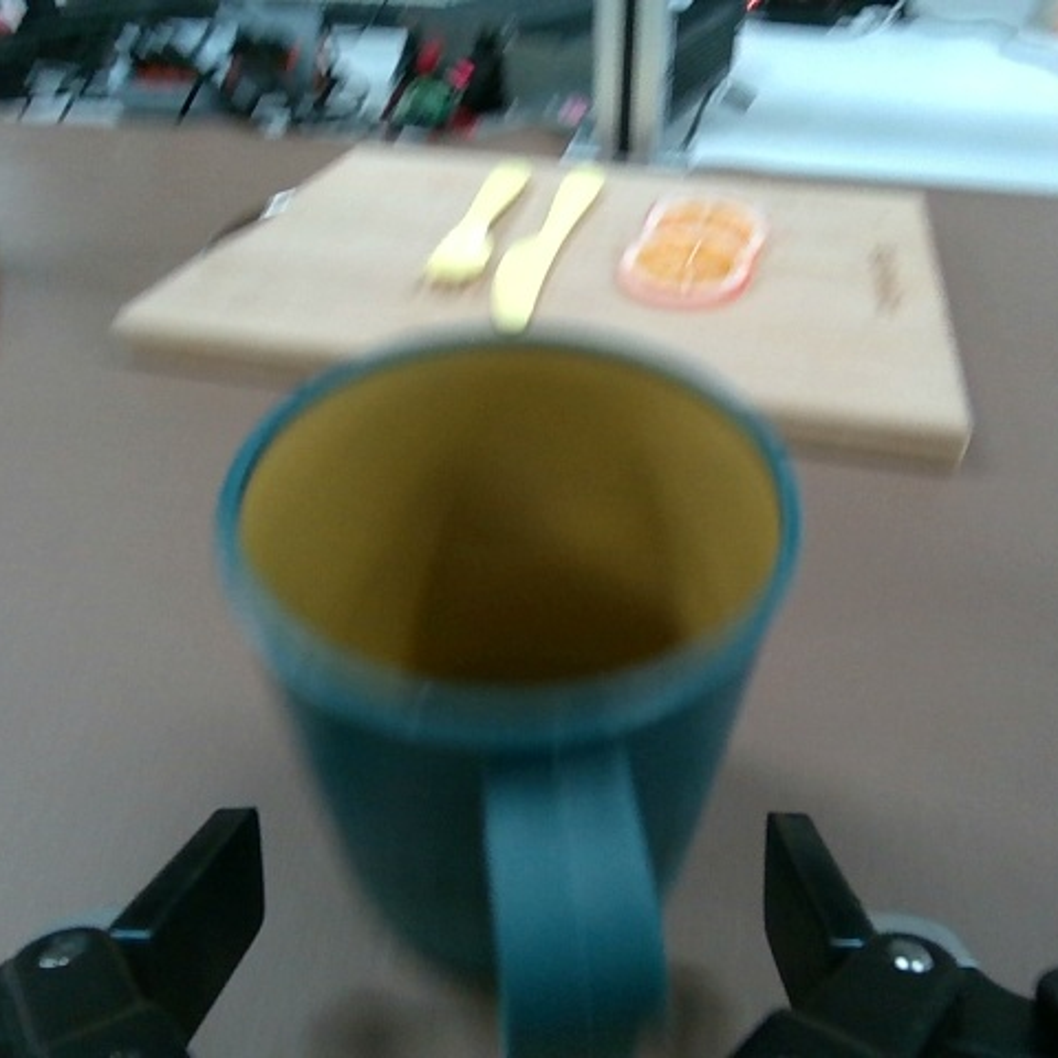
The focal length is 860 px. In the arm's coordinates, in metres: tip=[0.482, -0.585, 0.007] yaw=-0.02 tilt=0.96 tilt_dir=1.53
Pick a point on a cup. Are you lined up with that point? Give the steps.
Cup: at (508, 662)
Spot straight below the gripper: (516, 904)
Offset right in the picture ≈ -0.003 m
Offset up in the picture ≈ 0.049 m
Picture right, in the arm's axes = (cos(yaw), sin(yaw)) = (cos(-0.02), sin(-0.02)) = (1.000, -0.020)
Picture up, in the arm's axes = (-sin(yaw), cos(yaw)) = (0.020, 1.000)
Move = offset right × picture right + offset up × picture up = -0.003 × (1.000, -0.020) + 0.049 × (0.020, 1.000) = (-0.002, 0.049) m
Goal = tip + move = (0.482, -0.585) + (-0.002, 0.049) = (0.480, -0.536) m
Distance to move = √((-0.002)² + 0.049²) = 0.049 m
Lined up (within 0.02 m)? 0.049 ≥ 0.02, so no
